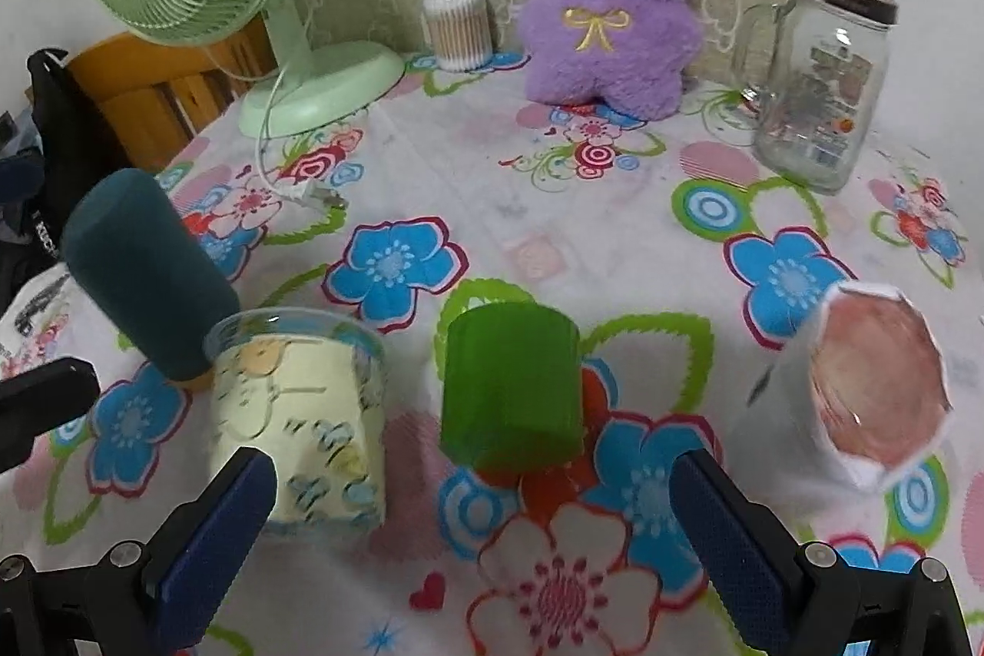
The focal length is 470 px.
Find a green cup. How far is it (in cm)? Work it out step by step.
Pixel: (511, 389)
Opposite edges: (442, 390), (582, 390)
Apparent size = 582 - 442 = 140 px
Real size ≈ 4.7 cm
Depth = focal length * real size / apparent size = 470 * 4.7 / 140 = 15.8 cm
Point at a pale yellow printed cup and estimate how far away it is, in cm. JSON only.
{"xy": [303, 420], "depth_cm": 13.5}
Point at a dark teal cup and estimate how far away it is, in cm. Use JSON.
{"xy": [150, 274], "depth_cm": 16.7}
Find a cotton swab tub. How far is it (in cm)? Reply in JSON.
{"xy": [457, 28], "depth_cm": 35.8}
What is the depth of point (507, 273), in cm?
23.5
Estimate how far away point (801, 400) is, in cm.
11.1
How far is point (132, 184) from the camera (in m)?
0.16
